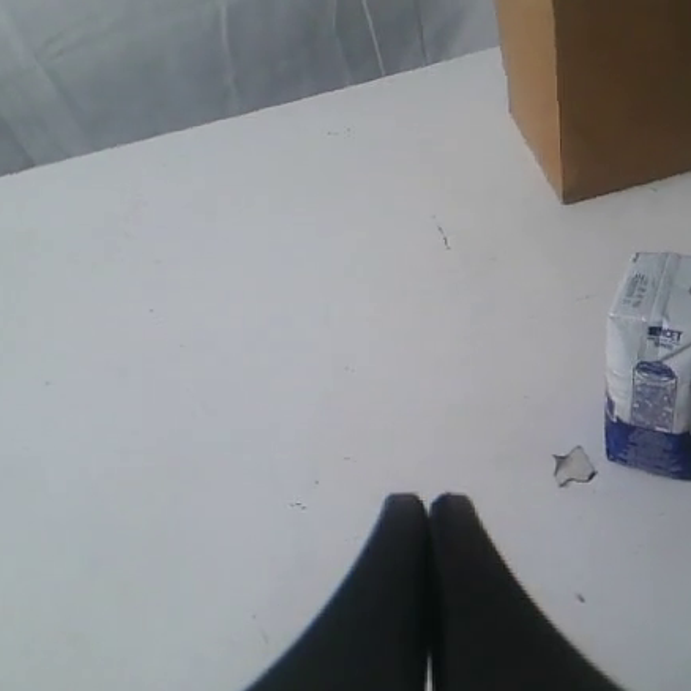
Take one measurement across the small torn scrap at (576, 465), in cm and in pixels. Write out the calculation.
True span ≈ 1.9 cm
Edges: (555, 475), (589, 460)
Span in pixels = sqrt((589 - 555)^2 + (475 - 460)^2) = 37 px
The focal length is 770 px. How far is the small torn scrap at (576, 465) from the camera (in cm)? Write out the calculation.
Distance = focal length * true span / span in pixels = 770 * 1.9 / 37 = 39.5 cm
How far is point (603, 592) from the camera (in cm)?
33.6
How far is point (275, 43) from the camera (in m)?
0.768
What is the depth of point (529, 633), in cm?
7.9
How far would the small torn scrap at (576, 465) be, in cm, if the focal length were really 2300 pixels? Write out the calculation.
Distance = focal length * true span / span in pixels = 2300 * 1.9 / 37 = 118.1 cm
